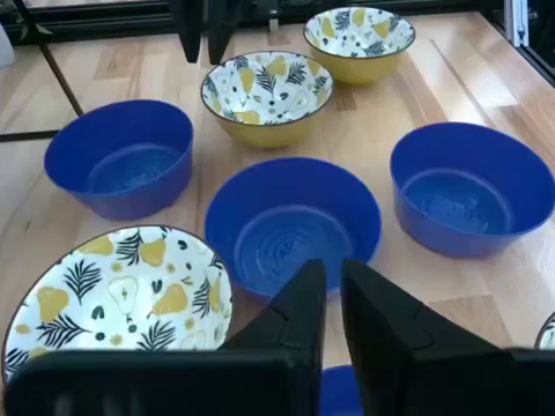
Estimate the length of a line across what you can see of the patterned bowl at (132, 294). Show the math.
True size: about 12.2 cm
Edges: (16, 311), (229, 279)
Size in the image = sqrt((229 - 16)^2 + (311 - 279)^2) = 215 px
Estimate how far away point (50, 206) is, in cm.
34.2
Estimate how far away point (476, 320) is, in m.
0.264
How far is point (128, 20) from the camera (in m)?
0.552
